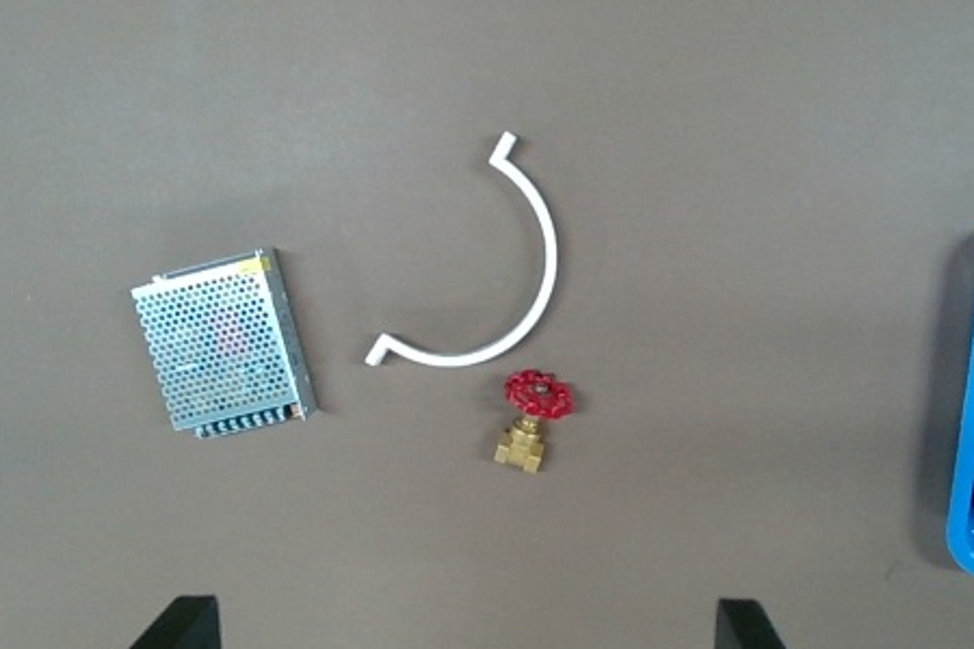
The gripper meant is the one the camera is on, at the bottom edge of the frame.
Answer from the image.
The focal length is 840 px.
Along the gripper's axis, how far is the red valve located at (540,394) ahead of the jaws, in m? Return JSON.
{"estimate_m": 0.445}

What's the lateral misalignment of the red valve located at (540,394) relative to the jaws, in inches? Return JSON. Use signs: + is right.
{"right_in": 0.9}

